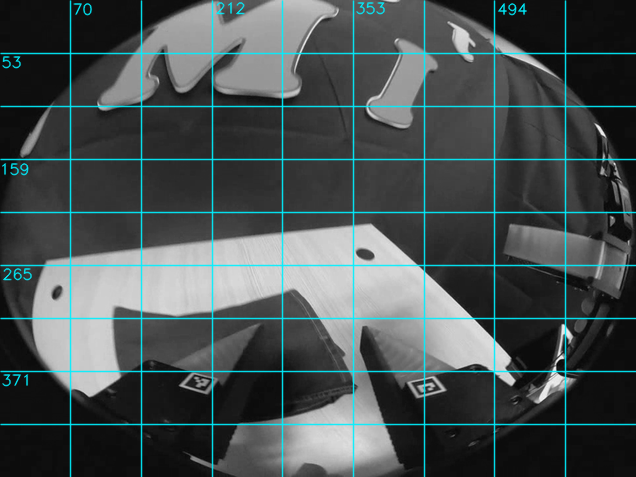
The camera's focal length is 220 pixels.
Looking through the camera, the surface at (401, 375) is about 8 cm away.
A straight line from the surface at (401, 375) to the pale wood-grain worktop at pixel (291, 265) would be 46 cm long.
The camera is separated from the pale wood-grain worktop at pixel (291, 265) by 53 cm.
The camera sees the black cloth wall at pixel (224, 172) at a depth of 36 cm.
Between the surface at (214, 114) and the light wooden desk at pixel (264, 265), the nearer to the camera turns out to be the surface at (214, 114).
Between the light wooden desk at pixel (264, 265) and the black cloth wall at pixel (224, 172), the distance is 27 cm.
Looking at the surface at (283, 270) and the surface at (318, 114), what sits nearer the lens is the surface at (318, 114).
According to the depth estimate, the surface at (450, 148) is 52 cm from the camera.
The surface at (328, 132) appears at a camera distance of 38 cm.
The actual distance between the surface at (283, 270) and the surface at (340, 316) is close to 19 cm.
